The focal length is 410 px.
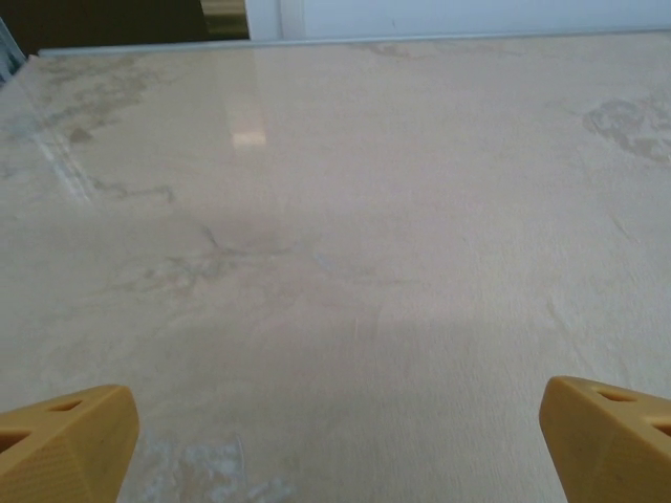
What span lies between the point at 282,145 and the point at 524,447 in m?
0.220

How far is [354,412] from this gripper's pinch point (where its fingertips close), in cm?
7.5

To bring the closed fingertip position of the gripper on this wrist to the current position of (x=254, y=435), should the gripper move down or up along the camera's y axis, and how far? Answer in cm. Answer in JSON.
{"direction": "down", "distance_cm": 3.8}

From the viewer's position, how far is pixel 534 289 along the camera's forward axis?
0.648 ft

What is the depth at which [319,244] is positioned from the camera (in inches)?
8.65

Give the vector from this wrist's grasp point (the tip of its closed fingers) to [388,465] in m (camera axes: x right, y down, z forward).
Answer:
(0.020, 0.045, 0.055)

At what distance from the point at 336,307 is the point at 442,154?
13.6 cm

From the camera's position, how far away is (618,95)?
0.309 metres

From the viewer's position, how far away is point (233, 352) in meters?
0.180

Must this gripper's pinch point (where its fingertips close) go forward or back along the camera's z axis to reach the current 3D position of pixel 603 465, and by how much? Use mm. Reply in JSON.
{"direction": "back", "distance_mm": 20}

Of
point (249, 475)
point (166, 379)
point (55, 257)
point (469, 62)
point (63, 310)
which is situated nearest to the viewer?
point (249, 475)

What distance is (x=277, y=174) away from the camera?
0.258 metres

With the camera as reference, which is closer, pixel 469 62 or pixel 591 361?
pixel 591 361

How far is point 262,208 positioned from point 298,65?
177 millimetres

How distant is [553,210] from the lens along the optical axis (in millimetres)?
232

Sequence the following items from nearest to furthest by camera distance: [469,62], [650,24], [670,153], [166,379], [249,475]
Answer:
1. [249,475]
2. [166,379]
3. [670,153]
4. [469,62]
5. [650,24]

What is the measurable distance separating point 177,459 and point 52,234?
0.154 meters

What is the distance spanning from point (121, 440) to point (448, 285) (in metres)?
0.154

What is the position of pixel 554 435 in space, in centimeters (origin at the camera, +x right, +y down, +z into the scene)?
(4.9, 4.1, 9.0)

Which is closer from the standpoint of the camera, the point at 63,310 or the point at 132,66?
the point at 63,310

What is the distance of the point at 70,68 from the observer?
36.0 cm

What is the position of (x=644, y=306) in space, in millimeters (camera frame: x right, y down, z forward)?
(147, 27, 190)

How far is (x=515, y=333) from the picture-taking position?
0.599ft

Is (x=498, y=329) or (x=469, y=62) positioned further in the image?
(x=469, y=62)

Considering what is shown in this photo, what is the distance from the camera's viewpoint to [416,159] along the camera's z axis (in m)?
0.264

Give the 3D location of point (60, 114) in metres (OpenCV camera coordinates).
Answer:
(-0.209, -0.103, 0.311)

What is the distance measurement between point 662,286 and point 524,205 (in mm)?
76
